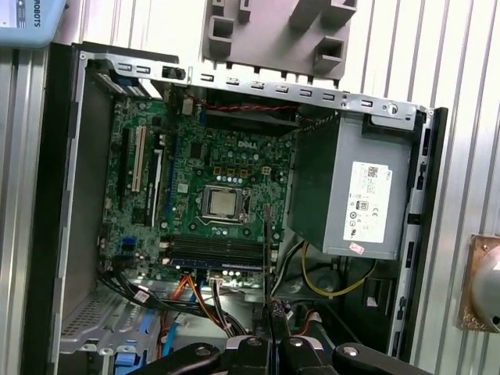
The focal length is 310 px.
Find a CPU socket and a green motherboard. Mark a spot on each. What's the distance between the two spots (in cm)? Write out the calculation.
CPU socket: at (224, 205), depth ≈ 42.6 cm
Green motherboard: at (184, 176), depth ≈ 42.2 cm
Offset across the image ≈ 6.7 cm
Depth offset = 42.6 - 42.2 = 0.4 cm
Distance = √(offset across the image² + depth offset²) = √(6.7² + 0.4²) = 6.7 cm
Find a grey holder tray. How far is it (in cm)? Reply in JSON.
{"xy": [299, 37], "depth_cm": 43.8}
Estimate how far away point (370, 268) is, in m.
0.379
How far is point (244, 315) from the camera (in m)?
0.461
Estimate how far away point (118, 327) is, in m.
0.326
